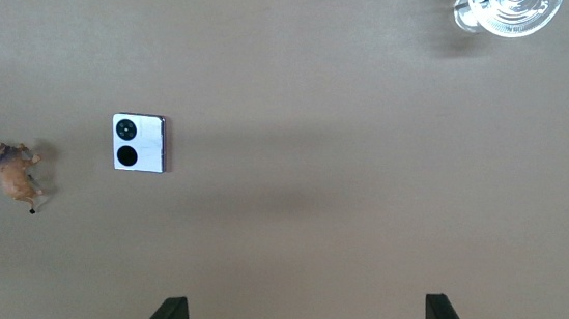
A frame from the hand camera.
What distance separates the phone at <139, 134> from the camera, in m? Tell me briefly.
In camera coordinates, the phone at <139, 134> has a depth of 0.589 m.

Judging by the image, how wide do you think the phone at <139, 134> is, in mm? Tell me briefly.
The width of the phone at <139, 134> is 77 mm.

